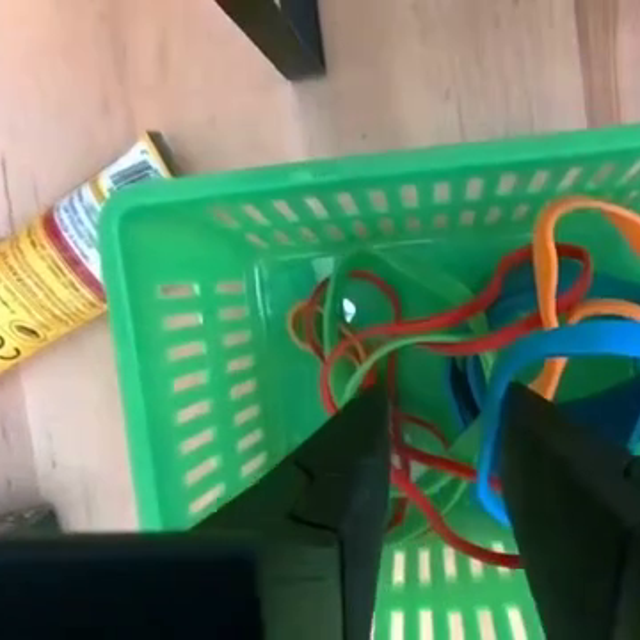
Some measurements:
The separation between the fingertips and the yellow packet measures 5.0 in.
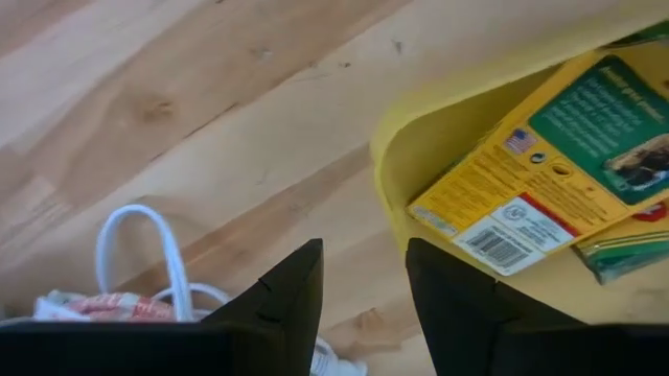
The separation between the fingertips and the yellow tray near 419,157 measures 2.3 in.
